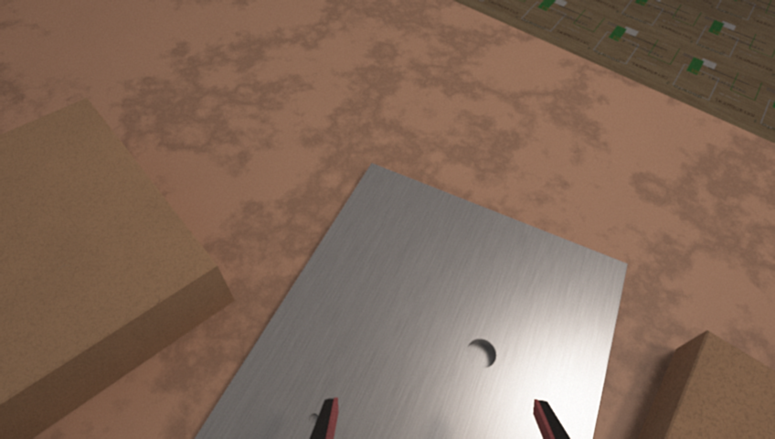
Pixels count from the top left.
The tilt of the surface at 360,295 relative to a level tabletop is 0 deg.
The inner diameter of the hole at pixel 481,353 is 1.4 cm.
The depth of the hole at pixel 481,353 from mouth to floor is 0.6 cm.
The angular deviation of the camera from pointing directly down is 34 deg.
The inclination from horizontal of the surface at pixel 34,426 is 90 deg.
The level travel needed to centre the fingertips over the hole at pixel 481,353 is 4.5 cm.
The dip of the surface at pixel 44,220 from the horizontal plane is 0 deg.
